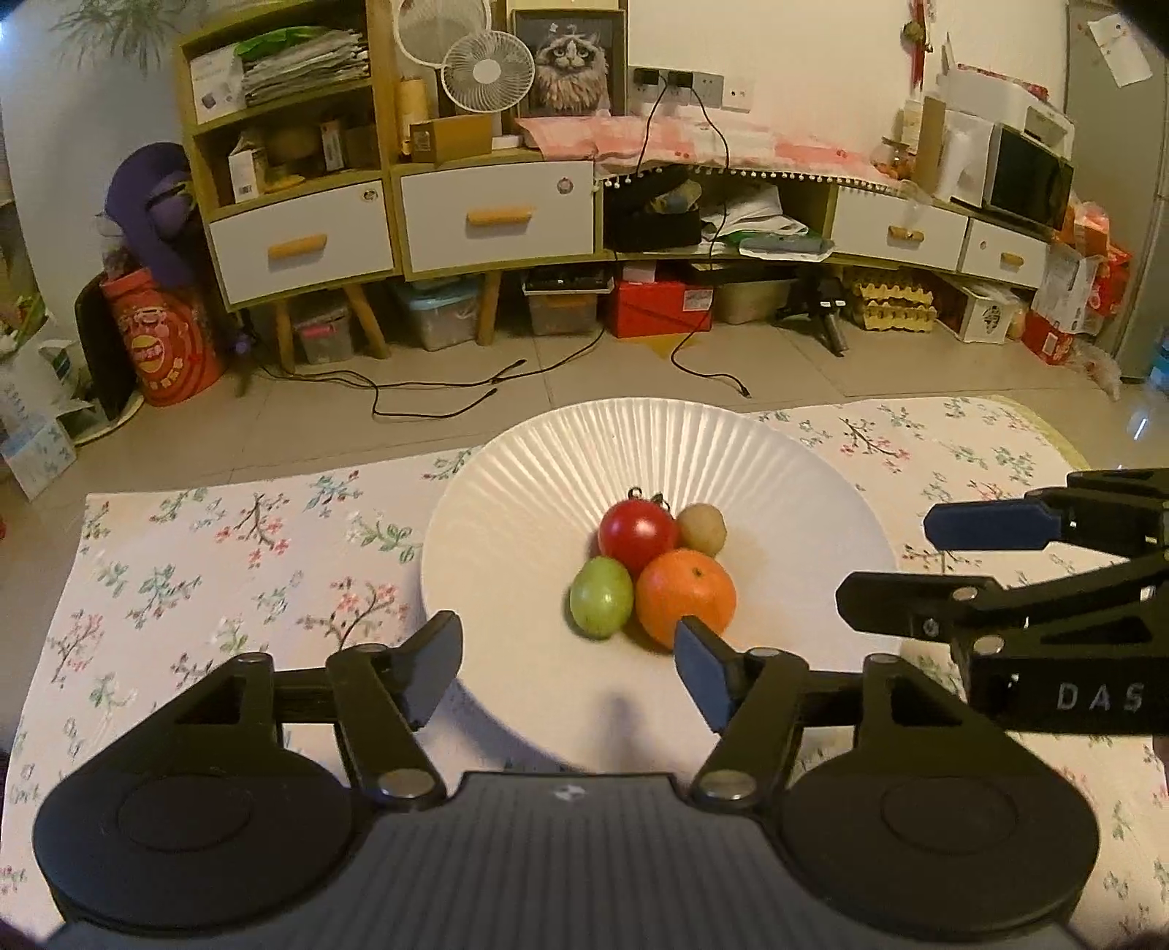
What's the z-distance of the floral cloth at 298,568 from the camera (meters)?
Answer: 0.261 meters.
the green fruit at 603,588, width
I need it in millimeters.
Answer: 26 millimeters.
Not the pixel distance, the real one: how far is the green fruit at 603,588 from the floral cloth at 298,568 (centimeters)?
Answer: 16.2 centimeters.
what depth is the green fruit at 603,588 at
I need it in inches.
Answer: 8.6 inches.
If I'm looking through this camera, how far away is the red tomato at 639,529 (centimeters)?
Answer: 23.7 centimeters.
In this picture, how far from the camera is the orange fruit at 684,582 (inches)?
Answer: 8.3 inches.
